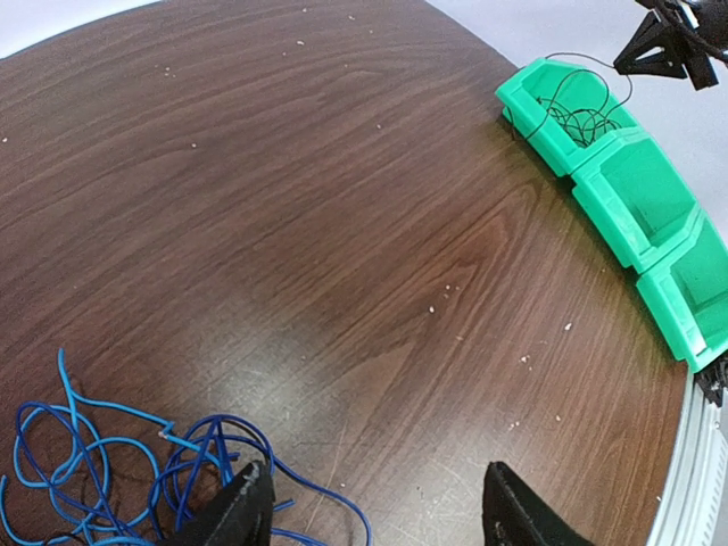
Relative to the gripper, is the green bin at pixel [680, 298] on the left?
no
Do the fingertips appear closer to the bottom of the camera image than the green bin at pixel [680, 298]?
yes
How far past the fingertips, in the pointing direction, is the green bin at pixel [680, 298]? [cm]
19.7
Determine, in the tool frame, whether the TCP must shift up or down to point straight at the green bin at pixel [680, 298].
down
